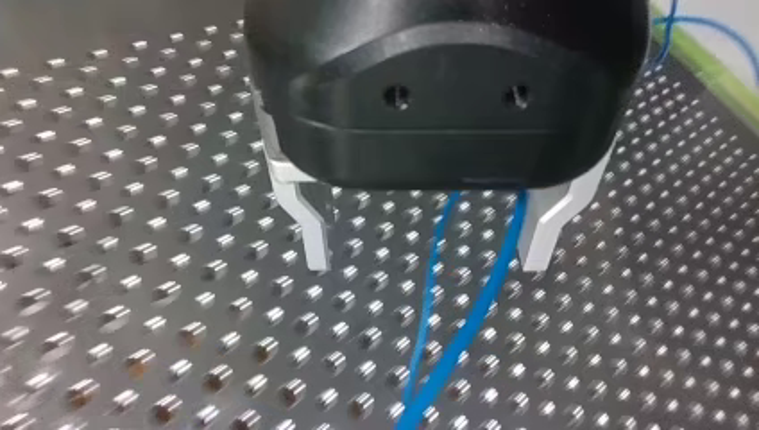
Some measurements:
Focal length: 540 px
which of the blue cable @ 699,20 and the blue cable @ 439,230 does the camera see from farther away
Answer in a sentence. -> The more distant is the blue cable @ 699,20.
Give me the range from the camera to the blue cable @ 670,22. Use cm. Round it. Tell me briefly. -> Roughly 49 centimetres from the viewpoint.
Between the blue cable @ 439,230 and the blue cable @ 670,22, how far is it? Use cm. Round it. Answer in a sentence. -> I'd say 36 centimetres.
